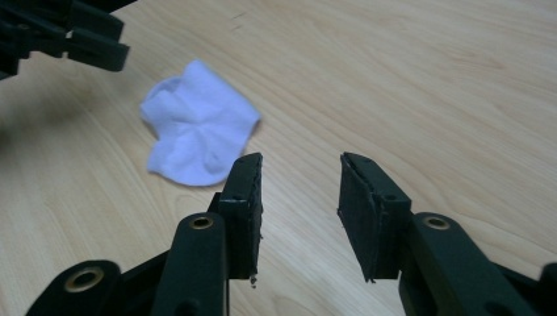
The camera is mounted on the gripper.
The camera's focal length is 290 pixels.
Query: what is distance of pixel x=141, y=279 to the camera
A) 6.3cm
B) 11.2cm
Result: A)
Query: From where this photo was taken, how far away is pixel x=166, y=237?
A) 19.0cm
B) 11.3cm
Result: A)
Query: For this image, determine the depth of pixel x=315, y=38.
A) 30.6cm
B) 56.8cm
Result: A)
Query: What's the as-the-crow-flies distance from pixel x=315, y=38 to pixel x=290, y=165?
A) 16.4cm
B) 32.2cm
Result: A)
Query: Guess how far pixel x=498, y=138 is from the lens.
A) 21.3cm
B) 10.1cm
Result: A)
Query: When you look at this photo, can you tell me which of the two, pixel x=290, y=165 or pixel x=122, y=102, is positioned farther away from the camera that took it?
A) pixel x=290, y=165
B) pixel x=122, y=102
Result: B)
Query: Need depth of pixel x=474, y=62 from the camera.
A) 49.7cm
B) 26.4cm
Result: B)
